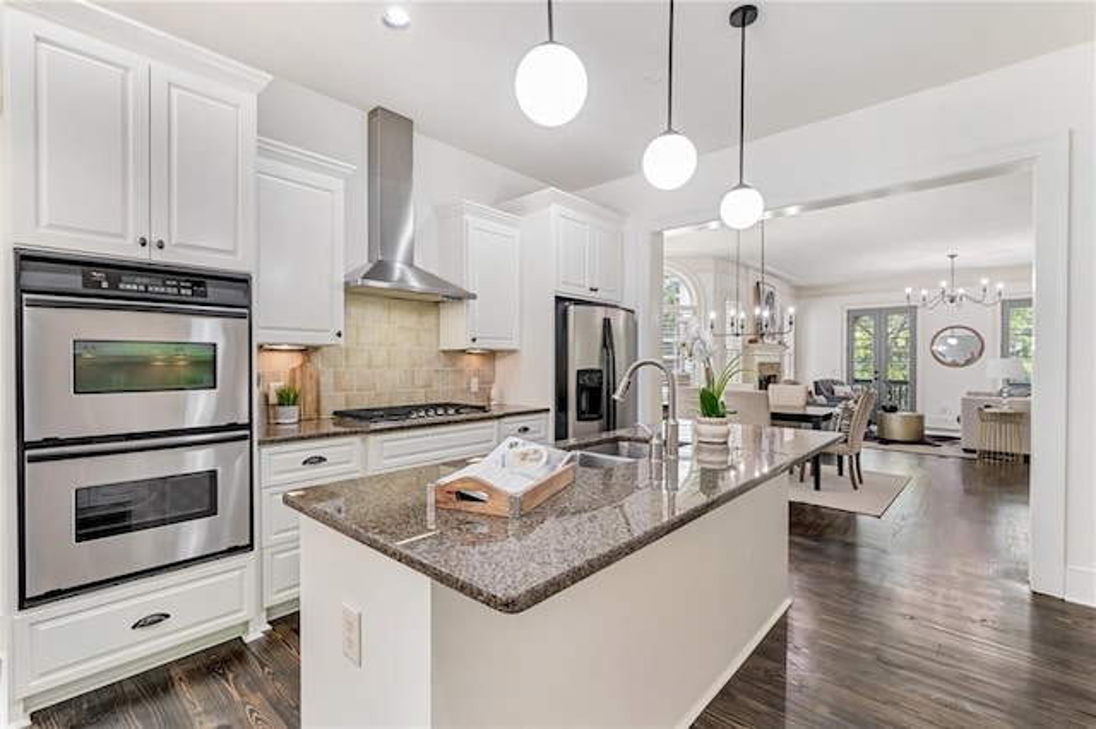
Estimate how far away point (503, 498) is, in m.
1.24
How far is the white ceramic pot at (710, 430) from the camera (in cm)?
208.4
